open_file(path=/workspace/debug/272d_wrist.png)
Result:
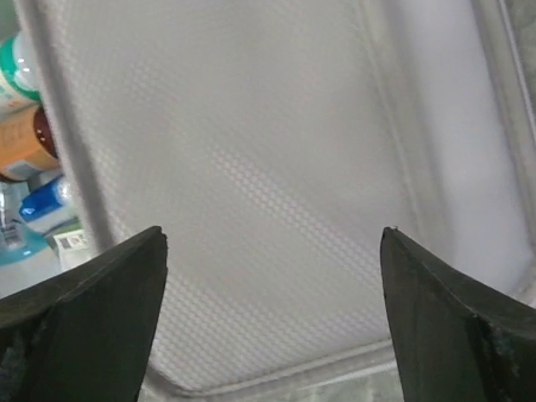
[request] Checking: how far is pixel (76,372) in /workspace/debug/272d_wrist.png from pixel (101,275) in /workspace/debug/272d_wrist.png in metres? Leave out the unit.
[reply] 0.020
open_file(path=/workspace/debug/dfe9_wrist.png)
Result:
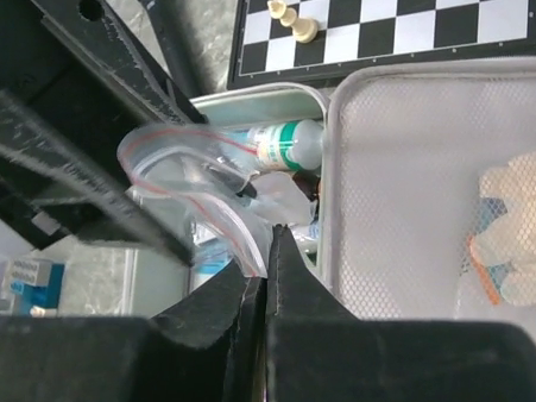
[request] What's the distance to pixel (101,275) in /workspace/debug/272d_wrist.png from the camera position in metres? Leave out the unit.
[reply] 0.101
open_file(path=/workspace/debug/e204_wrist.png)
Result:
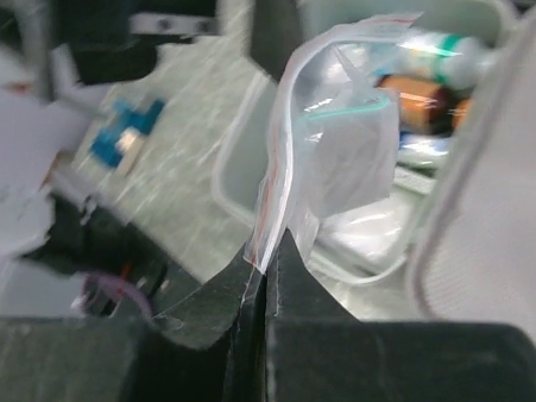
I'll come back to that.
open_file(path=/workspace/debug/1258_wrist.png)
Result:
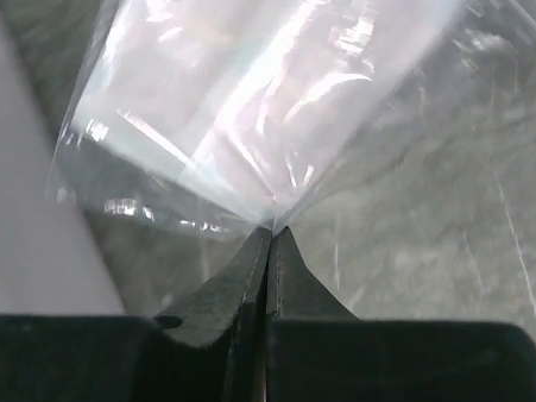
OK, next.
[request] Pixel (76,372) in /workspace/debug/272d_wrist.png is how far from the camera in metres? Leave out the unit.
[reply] 0.089
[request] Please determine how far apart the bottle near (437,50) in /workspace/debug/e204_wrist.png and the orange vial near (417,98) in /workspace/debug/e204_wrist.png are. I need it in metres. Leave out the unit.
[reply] 0.045
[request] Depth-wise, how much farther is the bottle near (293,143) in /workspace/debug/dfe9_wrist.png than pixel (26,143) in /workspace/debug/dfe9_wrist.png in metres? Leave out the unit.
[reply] 0.278
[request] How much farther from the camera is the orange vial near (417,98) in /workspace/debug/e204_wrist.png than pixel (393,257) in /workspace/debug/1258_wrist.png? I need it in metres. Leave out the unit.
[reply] 0.139
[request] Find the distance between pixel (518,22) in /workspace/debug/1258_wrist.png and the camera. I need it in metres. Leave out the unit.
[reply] 0.188
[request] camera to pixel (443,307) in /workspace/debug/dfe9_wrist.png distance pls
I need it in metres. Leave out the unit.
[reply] 0.327
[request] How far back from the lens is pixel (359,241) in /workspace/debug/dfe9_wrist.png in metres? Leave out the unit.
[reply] 0.344
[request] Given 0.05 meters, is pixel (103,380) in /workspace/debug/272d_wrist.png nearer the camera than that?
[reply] no
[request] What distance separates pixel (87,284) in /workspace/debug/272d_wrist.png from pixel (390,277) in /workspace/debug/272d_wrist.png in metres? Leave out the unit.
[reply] 0.078
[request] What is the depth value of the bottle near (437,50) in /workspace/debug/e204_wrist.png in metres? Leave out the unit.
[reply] 0.389
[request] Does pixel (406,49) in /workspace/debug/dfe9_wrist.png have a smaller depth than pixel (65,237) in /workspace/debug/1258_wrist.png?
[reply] no
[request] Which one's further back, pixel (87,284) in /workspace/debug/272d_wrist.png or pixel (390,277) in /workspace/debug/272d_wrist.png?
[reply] pixel (390,277) in /workspace/debug/272d_wrist.png
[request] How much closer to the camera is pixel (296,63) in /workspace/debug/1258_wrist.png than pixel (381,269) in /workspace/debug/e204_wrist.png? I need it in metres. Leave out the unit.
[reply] 0.217
